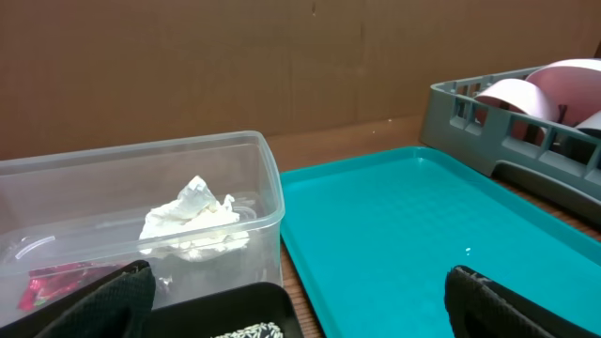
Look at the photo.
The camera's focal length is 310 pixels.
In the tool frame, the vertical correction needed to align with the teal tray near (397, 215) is 147 millimetres down.
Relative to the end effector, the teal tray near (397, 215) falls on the right.
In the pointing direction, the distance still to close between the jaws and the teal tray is 248 millimetres.
